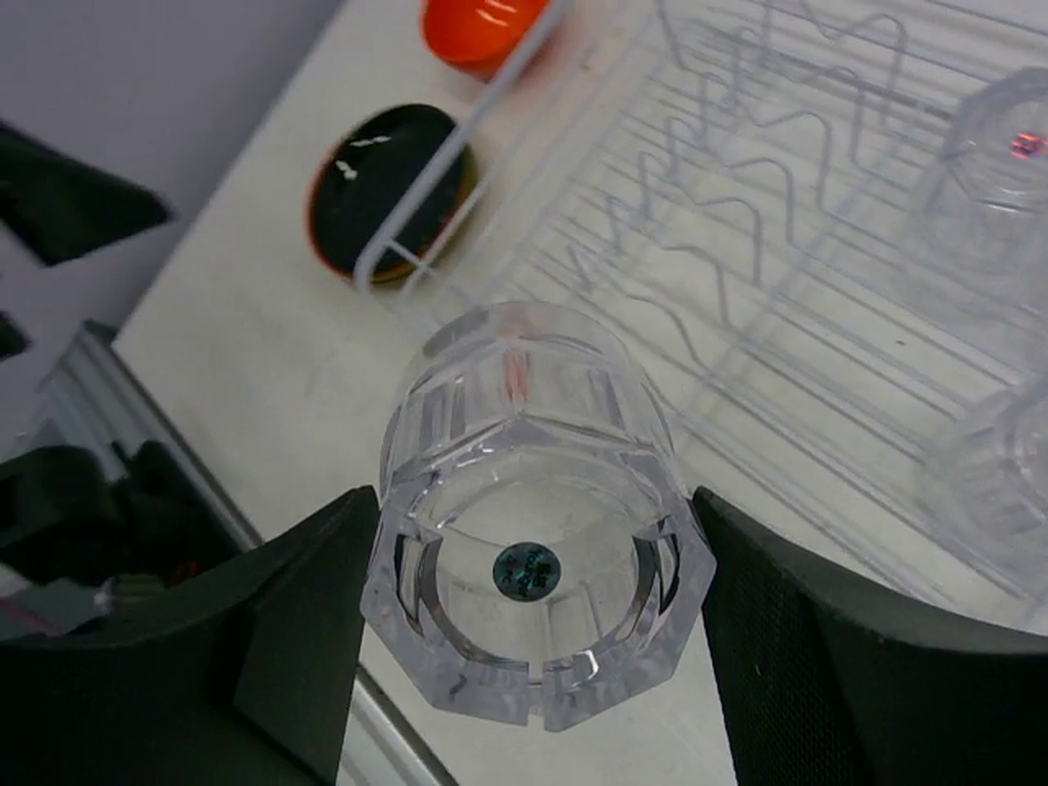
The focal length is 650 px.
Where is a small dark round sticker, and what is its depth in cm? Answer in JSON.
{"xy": [526, 572], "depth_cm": 13.1}
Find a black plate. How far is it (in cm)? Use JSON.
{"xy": [365, 176], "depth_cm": 52.4}
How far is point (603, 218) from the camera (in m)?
0.459
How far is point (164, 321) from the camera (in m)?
0.629
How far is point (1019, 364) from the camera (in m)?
0.336
